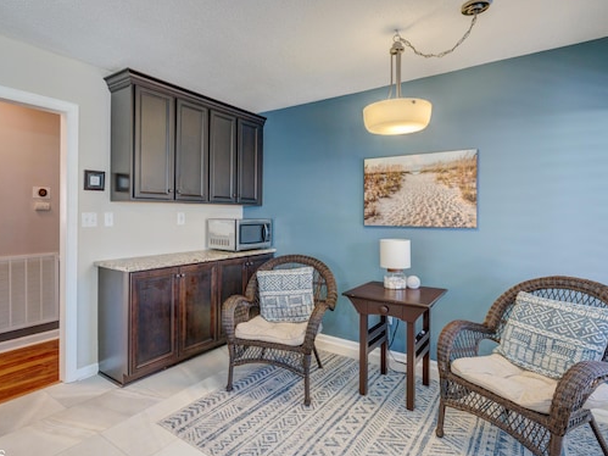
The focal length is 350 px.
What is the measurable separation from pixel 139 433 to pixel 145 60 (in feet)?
8.14

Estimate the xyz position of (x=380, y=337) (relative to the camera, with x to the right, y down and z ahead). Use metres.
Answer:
(0.60, 0.86, 2.83)

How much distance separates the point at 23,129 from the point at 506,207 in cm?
439

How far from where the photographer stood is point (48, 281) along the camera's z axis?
3.48 metres

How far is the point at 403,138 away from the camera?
3.02 m

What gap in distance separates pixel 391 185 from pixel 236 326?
1.74 metres

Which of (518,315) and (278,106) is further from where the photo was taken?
(278,106)

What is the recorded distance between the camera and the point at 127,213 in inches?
116

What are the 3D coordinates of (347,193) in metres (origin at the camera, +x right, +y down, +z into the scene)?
(0.41, -0.33, 3.33)

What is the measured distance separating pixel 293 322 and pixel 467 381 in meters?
1.30

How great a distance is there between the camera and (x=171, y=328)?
111 inches

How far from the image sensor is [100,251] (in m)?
2.75

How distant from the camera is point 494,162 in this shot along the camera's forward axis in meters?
2.68

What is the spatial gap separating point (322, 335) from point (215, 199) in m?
1.72

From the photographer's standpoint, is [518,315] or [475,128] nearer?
[518,315]

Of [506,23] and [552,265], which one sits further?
[552,265]

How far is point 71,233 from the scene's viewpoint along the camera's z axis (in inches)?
99.9

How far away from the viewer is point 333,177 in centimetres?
341

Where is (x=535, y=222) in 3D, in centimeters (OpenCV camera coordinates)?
(163, -4, 257)

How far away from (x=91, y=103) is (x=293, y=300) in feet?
7.33

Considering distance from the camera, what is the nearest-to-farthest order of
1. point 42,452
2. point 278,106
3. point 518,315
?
point 42,452
point 518,315
point 278,106

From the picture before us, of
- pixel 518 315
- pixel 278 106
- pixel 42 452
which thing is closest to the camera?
pixel 42 452

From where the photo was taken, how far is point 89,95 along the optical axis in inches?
103
